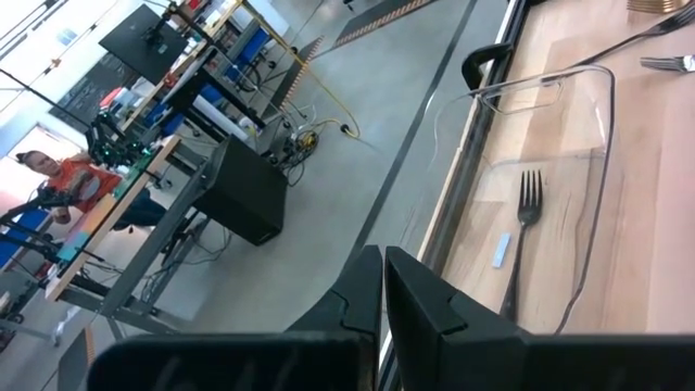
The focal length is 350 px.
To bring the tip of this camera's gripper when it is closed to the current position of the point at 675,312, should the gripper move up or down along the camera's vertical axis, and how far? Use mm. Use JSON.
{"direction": "down", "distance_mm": 64}

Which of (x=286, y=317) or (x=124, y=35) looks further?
(x=124, y=35)

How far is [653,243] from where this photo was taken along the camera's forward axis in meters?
0.287

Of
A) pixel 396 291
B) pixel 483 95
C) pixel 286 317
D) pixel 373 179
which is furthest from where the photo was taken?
pixel 373 179

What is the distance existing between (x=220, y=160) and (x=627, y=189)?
7.438 feet

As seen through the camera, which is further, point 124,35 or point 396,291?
point 124,35

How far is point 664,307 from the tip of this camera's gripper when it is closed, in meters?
0.277

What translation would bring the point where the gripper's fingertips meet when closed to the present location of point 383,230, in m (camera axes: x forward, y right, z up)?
(1.682, 0.159, -0.144)

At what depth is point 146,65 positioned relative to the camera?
2.543 metres

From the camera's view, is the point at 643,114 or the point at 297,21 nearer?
the point at 643,114

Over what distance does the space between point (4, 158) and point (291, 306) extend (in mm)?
3745

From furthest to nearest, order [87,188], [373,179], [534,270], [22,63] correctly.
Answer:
[22,63], [87,188], [373,179], [534,270]

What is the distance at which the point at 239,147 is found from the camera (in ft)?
8.206

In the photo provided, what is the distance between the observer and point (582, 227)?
330 mm

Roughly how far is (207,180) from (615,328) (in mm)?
2240

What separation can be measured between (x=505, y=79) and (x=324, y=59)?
3779mm

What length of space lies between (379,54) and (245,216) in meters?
1.871

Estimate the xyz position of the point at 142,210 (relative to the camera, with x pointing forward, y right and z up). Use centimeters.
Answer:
(287.5, -170.9, -9.4)

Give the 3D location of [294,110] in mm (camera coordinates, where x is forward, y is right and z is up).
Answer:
(3636, -576, 914)

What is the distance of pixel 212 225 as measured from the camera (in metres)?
3.129

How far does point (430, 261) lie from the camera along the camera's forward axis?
0.403 meters

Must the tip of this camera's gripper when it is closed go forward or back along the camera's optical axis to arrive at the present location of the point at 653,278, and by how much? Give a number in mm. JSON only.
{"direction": "forward", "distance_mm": 164}

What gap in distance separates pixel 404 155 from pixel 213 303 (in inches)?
65.12

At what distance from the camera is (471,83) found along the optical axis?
57.1 centimetres

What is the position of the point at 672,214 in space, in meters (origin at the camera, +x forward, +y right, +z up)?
(0.290, 0.269, -0.013)

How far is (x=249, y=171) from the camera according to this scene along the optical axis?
8.048 ft

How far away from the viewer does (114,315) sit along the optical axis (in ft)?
7.374
